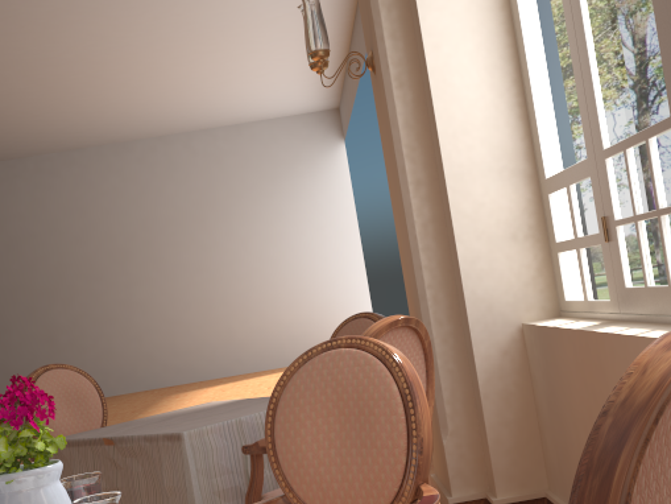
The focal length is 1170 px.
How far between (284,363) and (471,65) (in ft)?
48.4

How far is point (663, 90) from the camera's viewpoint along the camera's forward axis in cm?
288

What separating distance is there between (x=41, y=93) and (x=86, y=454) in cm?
1098

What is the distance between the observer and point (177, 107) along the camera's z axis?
54.9 feet

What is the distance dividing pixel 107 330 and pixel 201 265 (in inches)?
71.9

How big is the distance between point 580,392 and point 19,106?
12440mm

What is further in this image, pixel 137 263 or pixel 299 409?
pixel 137 263

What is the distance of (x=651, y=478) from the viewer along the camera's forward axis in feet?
3.67

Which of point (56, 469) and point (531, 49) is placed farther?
point (531, 49)

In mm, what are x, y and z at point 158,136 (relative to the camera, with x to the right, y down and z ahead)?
(-2839, -1847, 19013)

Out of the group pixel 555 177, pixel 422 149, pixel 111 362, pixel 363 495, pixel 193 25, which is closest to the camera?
pixel 363 495

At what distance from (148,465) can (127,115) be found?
13430 millimetres

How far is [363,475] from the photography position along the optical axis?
2.35m

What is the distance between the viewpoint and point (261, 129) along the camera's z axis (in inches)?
750

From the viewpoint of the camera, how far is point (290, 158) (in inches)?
750

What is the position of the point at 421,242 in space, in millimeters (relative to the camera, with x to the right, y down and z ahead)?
(336, -38, 4586)

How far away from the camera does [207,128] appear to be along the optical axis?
19.0m

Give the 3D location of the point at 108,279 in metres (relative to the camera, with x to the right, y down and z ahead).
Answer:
(-3.65, 0.44, 18.90)

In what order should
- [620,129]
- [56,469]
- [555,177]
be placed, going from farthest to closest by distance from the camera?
[555,177]
[620,129]
[56,469]

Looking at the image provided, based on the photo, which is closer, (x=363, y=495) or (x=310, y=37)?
(x=363, y=495)

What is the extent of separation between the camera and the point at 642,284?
330cm

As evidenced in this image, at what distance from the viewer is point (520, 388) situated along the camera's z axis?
4388 mm

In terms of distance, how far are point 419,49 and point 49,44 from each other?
8275 mm
